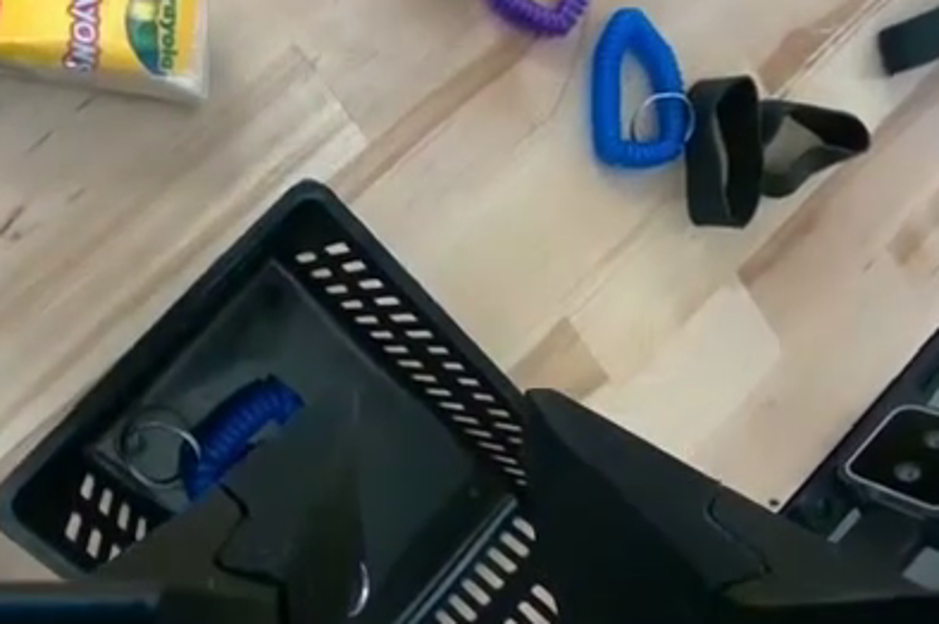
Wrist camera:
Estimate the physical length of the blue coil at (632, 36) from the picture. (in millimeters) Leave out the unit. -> 56
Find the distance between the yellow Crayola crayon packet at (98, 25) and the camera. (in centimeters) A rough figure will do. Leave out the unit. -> 21
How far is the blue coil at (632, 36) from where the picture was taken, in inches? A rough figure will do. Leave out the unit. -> 11
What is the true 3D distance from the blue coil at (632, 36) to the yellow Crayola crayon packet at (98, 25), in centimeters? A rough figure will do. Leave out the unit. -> 19
